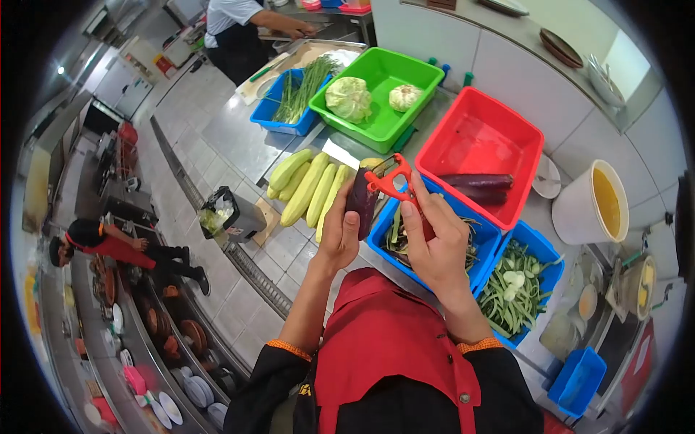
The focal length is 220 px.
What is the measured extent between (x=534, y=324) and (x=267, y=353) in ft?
2.172

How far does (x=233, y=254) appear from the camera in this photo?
176.4cm

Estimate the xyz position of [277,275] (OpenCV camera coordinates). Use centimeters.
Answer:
(-56.9, 37.5, 159.7)

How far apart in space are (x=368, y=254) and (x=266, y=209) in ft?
4.351

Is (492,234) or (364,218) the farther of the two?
(492,234)

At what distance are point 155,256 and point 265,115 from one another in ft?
7.837

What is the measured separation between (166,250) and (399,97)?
2.676 m

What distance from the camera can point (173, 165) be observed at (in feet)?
7.396

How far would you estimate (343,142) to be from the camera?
752 millimetres

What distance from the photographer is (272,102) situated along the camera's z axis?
740 millimetres

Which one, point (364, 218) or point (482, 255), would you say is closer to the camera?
point (364, 218)

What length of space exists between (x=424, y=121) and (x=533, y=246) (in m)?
0.565

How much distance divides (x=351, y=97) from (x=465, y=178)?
0.447 meters

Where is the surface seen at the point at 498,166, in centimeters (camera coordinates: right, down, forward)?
(47.9, -19.4, 60.0)

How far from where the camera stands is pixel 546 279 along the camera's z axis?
477 millimetres

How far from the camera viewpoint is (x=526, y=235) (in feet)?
1.614

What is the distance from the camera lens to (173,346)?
1027 millimetres

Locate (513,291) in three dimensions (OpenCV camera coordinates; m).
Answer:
(0.425, 0.174, 0.460)

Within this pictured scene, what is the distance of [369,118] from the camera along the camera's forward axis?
2.399 feet

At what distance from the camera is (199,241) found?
187.8cm
